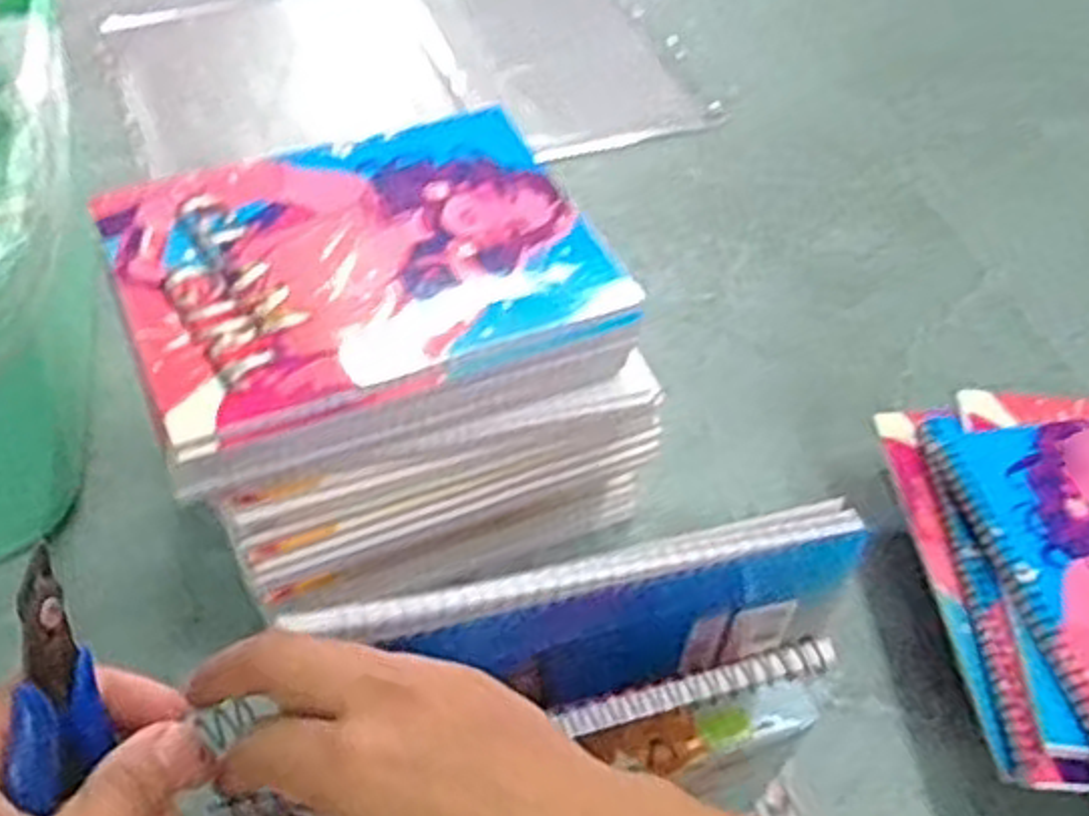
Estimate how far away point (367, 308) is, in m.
0.488
